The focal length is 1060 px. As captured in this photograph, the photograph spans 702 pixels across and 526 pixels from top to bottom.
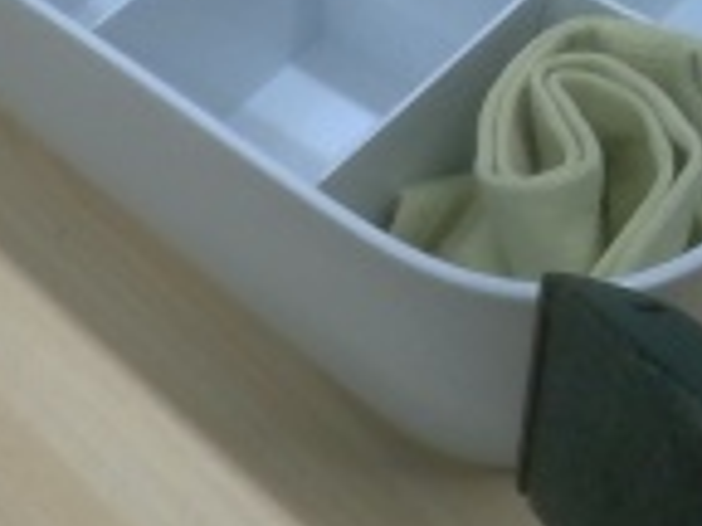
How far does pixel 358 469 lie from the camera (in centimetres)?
22.0

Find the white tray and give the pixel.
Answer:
(134, 211)

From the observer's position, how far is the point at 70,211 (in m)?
0.257

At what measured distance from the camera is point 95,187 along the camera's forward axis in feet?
0.853

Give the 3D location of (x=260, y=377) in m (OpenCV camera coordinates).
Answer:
(-0.020, 0.025, 0.232)

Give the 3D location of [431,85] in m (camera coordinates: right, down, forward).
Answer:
(0.013, -0.032, 0.200)

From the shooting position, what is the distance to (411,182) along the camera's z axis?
0.213 meters

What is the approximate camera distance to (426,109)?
203 mm

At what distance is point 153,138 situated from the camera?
0.622 feet

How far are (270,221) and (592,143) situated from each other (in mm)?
52

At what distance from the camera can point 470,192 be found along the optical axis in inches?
8.67

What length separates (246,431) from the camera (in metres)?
0.225

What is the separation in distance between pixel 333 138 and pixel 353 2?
0.033m

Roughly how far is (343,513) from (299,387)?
3.0 cm

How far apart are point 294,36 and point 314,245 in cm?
11.5
